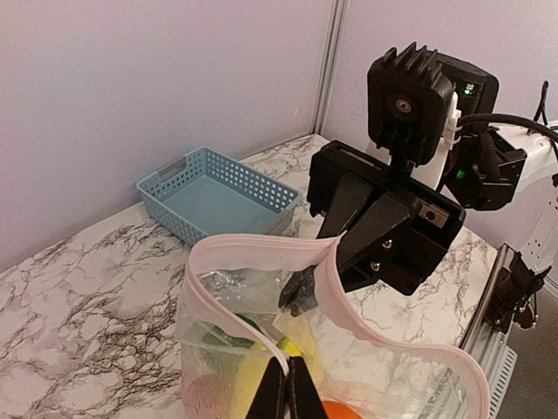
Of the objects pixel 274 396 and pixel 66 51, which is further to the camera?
pixel 66 51

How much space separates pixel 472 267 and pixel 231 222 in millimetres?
579

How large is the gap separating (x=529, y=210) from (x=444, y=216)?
703mm

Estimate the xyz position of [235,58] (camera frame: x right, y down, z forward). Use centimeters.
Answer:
(-11.8, -38.0, 63.8)

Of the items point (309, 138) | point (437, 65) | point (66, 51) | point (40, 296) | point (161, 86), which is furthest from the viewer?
point (309, 138)

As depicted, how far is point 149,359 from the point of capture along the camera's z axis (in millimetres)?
388

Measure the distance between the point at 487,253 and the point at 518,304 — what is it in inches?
7.34

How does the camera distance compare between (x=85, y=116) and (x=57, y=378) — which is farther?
(x=85, y=116)

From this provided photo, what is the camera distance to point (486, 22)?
0.48m

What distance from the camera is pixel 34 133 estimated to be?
0.39 metres

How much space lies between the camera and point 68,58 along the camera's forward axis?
372mm

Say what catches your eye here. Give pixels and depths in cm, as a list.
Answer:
- light blue lattice basket (218,196): 68.1 cm

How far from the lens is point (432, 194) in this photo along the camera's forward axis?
6.28 inches

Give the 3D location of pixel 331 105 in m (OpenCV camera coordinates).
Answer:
(0.160, -0.373, 0.945)

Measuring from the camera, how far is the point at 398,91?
0.359ft

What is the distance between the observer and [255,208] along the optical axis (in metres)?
0.67

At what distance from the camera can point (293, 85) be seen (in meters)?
0.83

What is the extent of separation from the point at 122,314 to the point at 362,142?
0.83 meters
